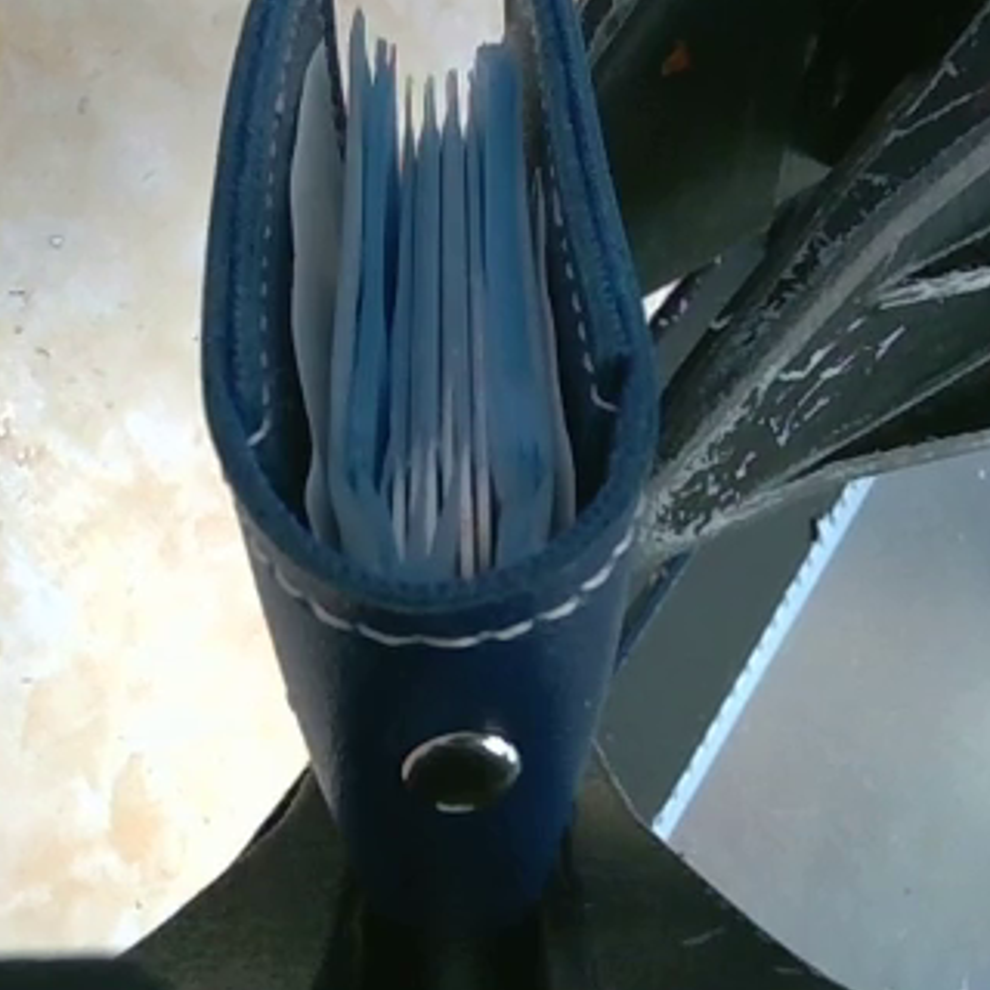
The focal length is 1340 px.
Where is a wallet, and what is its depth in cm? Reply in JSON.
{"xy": [425, 332], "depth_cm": 8.5}
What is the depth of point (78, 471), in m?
0.279
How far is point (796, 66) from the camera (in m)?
0.166
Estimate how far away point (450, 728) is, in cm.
7.5
